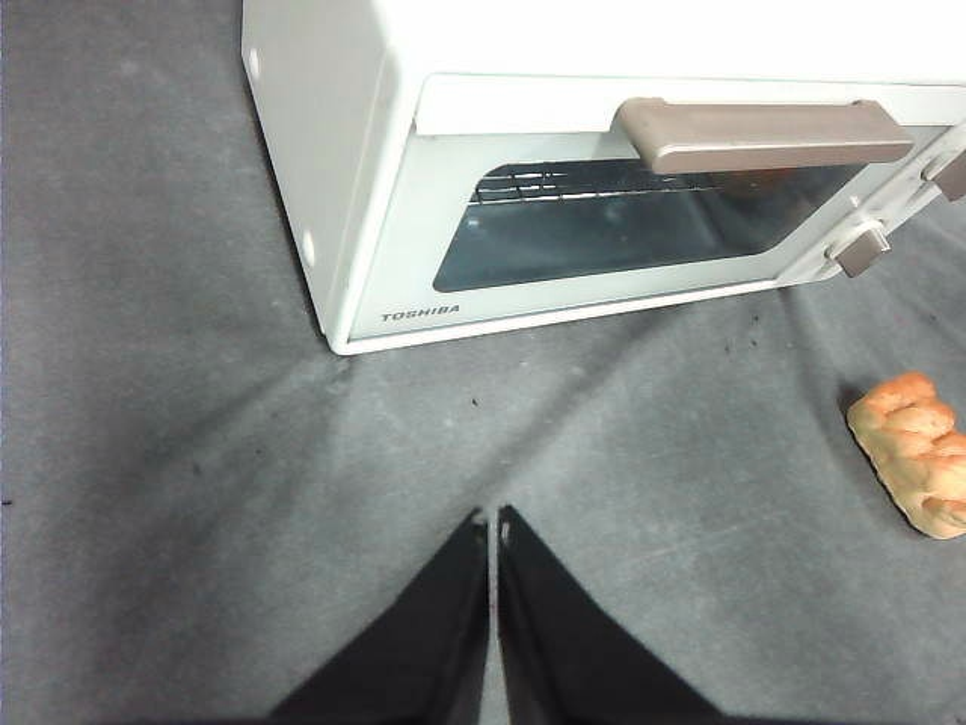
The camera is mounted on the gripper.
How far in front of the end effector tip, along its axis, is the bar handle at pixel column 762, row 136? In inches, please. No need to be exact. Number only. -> 6
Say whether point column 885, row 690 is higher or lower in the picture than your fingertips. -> lower
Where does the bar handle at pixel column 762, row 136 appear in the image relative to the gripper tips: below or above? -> above
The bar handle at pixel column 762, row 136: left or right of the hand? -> right
